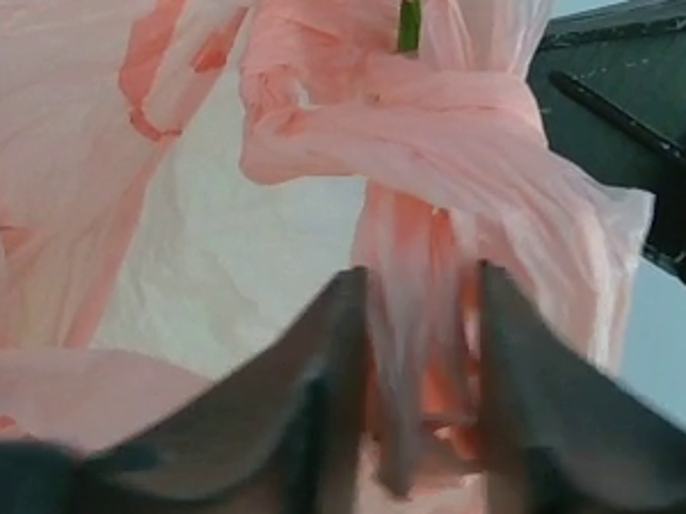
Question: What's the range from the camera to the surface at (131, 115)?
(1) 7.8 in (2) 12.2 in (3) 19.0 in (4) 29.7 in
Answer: (1)

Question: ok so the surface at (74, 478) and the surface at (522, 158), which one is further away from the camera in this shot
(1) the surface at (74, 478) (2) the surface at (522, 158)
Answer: (2)

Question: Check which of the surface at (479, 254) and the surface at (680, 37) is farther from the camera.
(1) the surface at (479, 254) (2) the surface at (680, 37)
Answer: (2)

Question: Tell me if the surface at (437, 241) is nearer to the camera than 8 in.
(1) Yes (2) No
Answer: (1)

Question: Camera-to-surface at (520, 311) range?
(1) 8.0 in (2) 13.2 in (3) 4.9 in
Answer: (3)

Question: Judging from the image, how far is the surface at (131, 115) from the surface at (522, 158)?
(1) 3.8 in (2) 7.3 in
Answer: (1)

